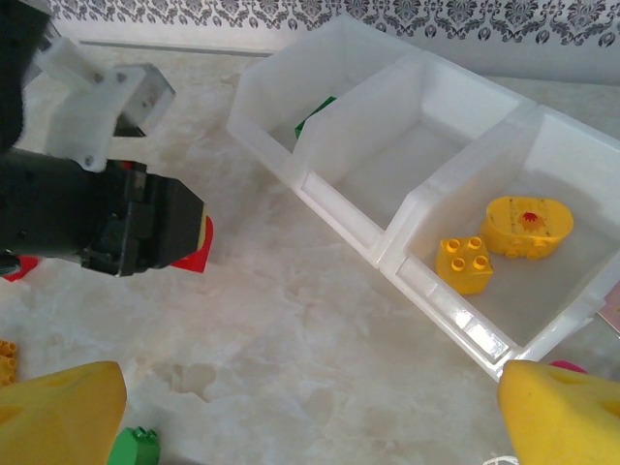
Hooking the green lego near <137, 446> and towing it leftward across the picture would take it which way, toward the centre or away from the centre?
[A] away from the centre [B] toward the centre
[A]
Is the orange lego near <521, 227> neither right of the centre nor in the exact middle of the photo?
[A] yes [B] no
[B]
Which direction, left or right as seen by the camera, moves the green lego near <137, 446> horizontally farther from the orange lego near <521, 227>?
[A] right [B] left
[B]
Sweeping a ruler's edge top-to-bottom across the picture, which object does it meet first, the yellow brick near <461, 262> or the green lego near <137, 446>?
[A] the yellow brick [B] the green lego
[A]
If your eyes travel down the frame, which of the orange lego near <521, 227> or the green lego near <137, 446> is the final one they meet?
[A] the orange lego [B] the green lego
[B]
